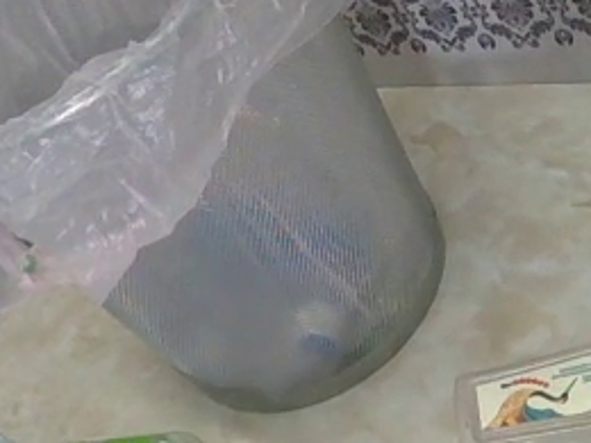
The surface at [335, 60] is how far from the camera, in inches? 19in.
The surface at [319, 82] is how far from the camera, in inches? 19in.
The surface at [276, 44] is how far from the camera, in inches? 16in.
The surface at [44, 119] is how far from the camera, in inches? 15in.
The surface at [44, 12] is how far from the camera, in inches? 24in.
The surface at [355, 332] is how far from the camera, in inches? 22in.
